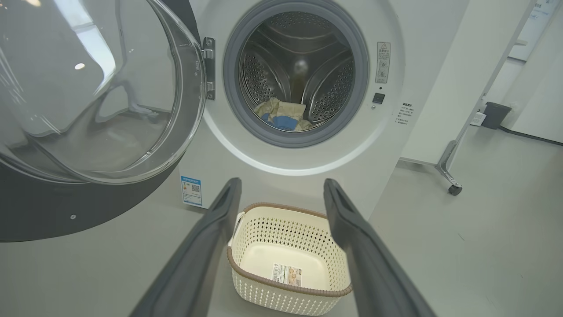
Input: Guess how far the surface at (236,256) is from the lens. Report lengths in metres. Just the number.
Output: 0.512
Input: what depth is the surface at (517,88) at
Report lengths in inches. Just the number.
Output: 110.6
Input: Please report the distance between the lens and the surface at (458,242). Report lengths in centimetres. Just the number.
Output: 77.8
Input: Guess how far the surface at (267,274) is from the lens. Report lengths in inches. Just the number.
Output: 21.8
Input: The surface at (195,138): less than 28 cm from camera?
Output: No
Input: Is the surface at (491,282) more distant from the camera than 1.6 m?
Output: No
